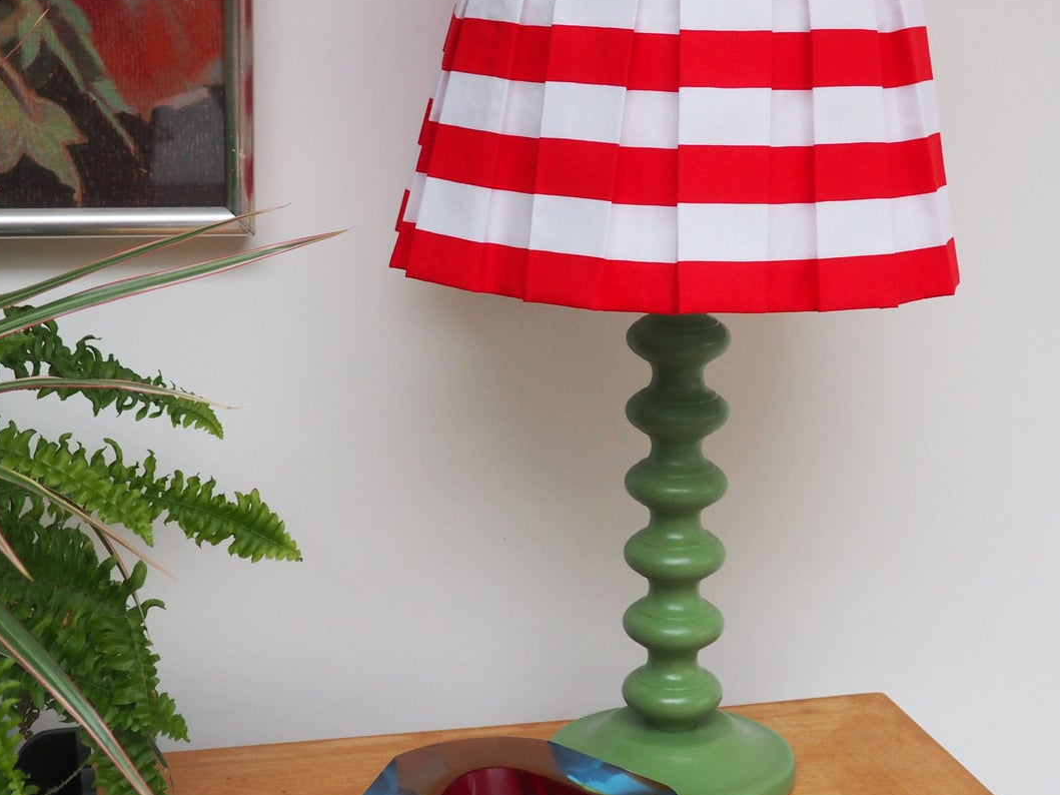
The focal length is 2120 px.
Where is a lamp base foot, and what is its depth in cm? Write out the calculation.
Pixel: (695, 760)
Edges: (562, 729), (790, 783)
Span in pixels = sqrt((790 - 562)^2 + (783 - 729)^2) = 234 px
Physical span: about 11.7 cm
Distance from the camera = focal length * physical span / span in pixels = 2120 * 11.7 / 234 = 106.0 cm
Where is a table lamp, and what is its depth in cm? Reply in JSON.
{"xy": [689, 144], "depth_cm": 90.0}
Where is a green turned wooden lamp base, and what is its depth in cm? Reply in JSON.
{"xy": [678, 606], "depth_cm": 106.3}
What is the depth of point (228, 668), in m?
1.164
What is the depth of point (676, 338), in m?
1.043
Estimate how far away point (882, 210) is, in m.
0.920
